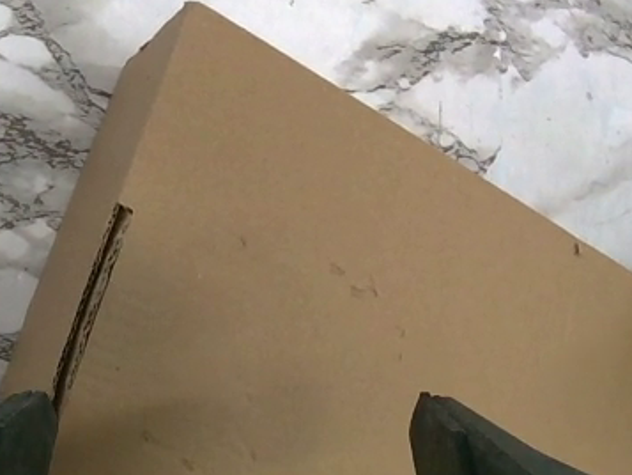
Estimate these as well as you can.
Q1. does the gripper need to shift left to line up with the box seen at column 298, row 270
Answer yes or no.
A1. no

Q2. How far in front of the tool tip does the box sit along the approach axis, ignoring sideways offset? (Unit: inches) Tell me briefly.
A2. Approximately 2.4 inches.

